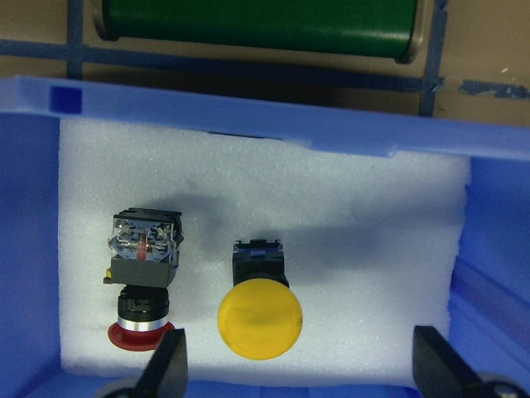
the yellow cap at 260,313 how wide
4 cm or so.
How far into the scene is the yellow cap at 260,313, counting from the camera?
18 cm from the camera.
